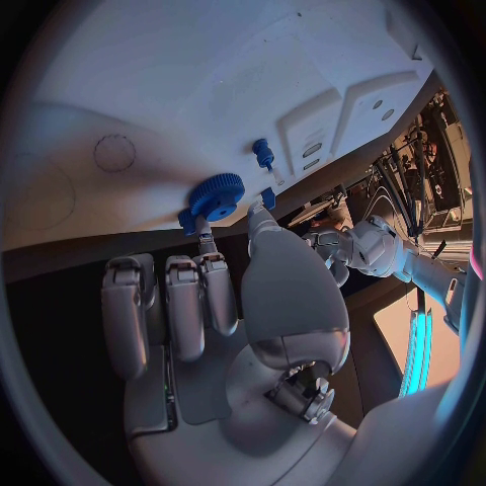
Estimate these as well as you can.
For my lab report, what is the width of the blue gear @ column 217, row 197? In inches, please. 2.1 inches
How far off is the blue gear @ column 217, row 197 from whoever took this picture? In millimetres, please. 123 millimetres
